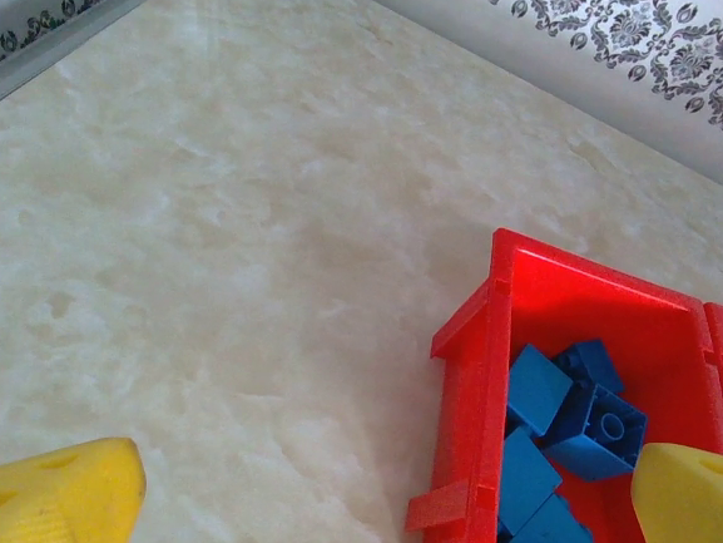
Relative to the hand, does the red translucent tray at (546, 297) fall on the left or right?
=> Right.
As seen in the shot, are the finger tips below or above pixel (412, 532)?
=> In the shot, the finger tips are above pixel (412, 532).
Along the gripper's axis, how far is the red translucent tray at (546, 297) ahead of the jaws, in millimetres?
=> 162 mm from the fingertips.
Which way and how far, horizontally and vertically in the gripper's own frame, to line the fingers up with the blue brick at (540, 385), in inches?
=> Go 3.1 in to the right and 3.3 in down.
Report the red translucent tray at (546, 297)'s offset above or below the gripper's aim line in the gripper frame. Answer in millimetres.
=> You'd move 47 mm down.
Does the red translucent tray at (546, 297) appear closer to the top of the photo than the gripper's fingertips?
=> Yes.
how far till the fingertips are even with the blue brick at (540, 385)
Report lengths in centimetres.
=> 13.6 cm from the fingertips.
